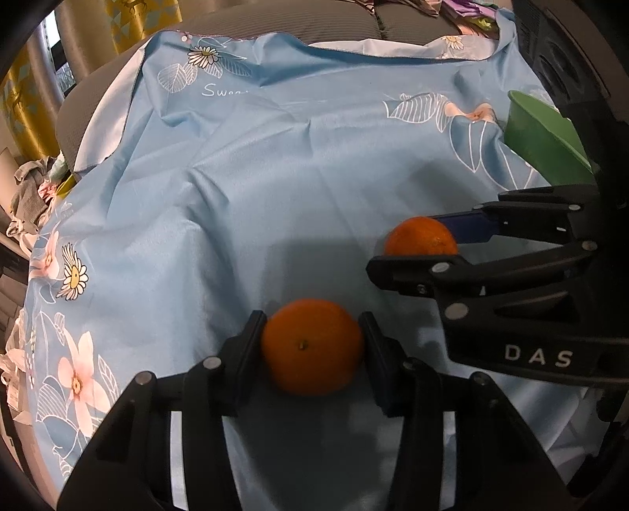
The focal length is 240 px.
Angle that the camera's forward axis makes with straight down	31°
